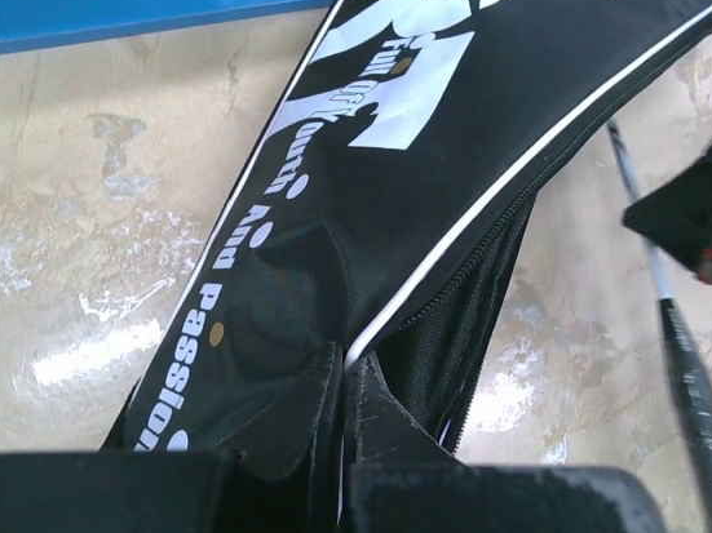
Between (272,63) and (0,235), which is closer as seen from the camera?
(0,235)

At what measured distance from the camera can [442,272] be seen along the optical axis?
0.136 m

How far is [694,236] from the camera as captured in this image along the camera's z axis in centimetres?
27.9

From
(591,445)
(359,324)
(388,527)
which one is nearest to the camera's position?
(388,527)

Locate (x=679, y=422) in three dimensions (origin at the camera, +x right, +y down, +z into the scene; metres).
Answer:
(0.248, 0.120, 0.372)

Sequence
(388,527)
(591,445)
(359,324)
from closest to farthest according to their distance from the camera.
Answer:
(388,527) < (359,324) < (591,445)

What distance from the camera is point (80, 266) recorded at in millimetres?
308

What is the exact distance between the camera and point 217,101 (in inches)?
13.41

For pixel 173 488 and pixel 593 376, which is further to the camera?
pixel 593 376

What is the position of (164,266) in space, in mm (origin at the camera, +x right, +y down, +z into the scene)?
(-119, 0, 318)

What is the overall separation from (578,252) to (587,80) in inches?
9.70

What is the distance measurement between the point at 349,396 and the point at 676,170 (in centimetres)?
42.1

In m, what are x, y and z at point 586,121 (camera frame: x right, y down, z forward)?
(0.070, -0.044, 0.150)

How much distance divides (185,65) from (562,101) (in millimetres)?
271

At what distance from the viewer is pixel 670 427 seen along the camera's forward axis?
370mm

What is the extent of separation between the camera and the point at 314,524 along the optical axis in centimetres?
6.4

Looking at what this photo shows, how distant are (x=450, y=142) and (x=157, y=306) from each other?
0.225 metres

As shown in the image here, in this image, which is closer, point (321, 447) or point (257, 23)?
point (321, 447)

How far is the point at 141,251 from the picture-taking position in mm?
316

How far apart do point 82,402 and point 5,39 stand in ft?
0.731

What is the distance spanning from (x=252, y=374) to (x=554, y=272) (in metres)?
0.285

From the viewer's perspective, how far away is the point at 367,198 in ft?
0.521

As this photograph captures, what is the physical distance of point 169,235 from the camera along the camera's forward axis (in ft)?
1.054
